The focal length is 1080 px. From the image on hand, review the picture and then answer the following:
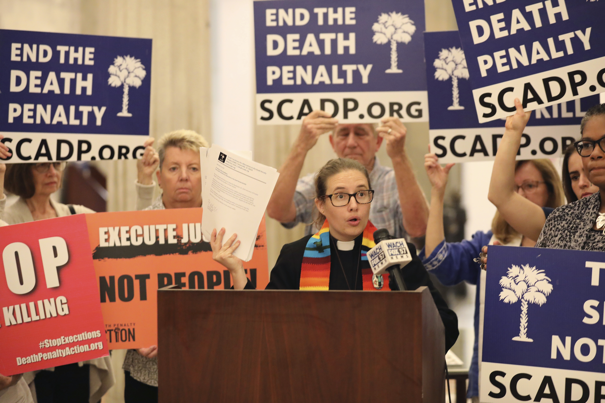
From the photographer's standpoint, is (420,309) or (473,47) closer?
(420,309)

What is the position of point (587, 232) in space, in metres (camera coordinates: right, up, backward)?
(0.86, -0.09, -3.28)

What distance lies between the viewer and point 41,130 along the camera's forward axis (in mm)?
5367

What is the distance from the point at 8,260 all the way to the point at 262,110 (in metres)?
1.69

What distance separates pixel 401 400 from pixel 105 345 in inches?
90.0

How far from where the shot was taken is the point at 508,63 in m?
4.55

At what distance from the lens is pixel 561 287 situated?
3.01m

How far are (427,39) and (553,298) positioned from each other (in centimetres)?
254

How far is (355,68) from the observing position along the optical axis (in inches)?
219

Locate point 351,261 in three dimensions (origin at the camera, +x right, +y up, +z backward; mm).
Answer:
(170, -208, -3742)

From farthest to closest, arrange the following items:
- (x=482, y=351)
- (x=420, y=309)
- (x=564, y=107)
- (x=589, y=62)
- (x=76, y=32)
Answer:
(x=76, y=32)
(x=564, y=107)
(x=589, y=62)
(x=482, y=351)
(x=420, y=309)

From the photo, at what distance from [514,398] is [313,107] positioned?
272cm

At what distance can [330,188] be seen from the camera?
151 inches

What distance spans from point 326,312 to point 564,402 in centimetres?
90

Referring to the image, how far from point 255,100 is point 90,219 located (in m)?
4.90

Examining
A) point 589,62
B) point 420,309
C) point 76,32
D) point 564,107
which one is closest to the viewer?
point 420,309

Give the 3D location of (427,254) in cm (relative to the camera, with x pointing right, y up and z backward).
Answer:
(58, -25, -504)

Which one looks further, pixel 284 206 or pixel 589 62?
pixel 284 206

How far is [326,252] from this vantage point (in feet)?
12.2

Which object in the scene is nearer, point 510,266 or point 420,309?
point 420,309

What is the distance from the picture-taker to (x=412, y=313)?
2385mm

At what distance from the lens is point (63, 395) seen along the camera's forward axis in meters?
5.15

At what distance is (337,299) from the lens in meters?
2.45
